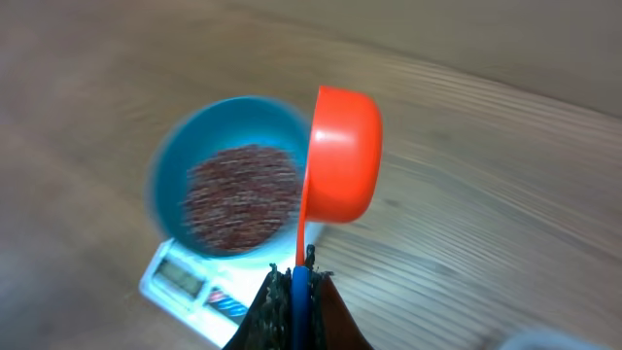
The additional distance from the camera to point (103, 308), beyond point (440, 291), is 5.0 centimetres.
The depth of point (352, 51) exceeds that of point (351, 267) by 13.1 centimetres.
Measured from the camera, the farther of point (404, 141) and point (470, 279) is point (404, 141).
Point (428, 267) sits 33.1 centimetres from the camera.
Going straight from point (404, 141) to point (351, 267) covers 17.0 centimetres.
